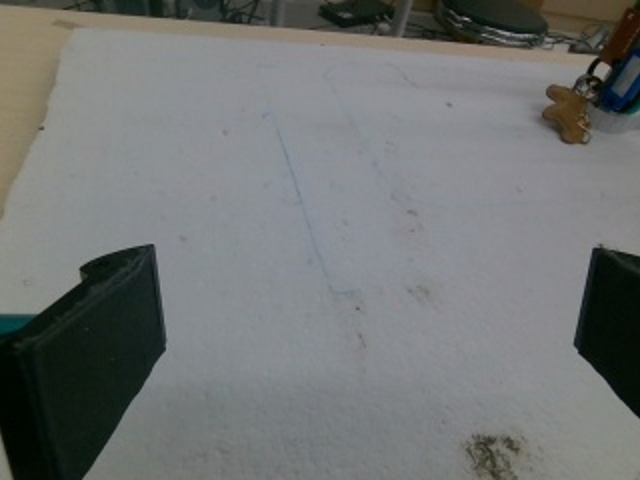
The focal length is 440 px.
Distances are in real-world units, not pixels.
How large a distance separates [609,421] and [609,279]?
0.129 meters

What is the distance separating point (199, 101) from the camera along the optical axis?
0.924ft

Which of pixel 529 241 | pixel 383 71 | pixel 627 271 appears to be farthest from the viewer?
pixel 383 71

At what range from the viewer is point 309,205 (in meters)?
0.231

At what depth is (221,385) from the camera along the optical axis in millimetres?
157

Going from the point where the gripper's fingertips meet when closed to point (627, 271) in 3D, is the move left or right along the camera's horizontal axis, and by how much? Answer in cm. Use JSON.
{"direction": "right", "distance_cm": 4.4}

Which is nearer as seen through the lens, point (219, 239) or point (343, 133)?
point (219, 239)

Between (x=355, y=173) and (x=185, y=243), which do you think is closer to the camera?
(x=185, y=243)

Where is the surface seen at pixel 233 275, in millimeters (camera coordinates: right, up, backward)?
(-38, -15, -191)

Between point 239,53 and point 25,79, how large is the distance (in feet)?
0.491

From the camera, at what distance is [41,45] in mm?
333

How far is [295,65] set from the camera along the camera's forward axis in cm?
34.1

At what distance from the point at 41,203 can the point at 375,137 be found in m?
0.194

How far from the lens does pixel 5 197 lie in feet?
0.730

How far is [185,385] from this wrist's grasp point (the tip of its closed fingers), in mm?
85

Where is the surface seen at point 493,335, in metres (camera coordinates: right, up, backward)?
(0.077, -0.042, -0.192)

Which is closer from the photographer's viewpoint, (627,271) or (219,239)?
(627,271)

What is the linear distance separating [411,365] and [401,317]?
2.3cm

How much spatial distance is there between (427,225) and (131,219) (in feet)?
0.493

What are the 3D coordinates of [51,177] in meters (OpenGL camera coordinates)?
(-0.132, 0.031, -0.213)

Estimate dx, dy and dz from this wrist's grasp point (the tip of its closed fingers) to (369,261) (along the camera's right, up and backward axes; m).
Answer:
(0.013, -0.003, -0.097)

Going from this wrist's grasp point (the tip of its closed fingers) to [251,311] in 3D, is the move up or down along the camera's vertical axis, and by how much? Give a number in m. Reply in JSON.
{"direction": "down", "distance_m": 0.022}

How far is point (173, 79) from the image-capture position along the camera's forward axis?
0.968 feet

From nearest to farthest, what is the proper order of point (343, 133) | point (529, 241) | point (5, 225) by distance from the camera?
point (5, 225), point (529, 241), point (343, 133)

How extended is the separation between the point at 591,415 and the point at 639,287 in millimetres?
129

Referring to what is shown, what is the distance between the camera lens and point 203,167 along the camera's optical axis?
238 millimetres

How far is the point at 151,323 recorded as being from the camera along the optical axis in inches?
3.31
